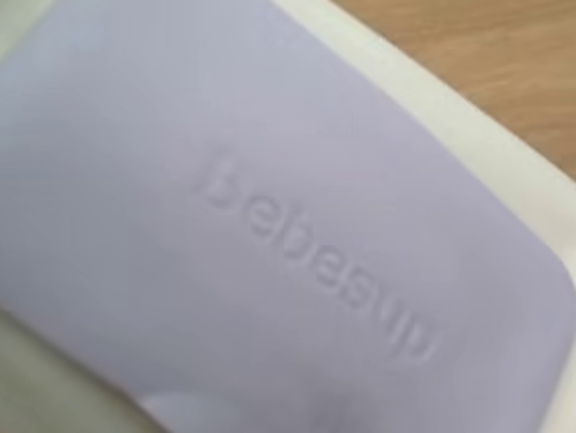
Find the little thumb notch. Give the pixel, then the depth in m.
182,407, 0.11 metres
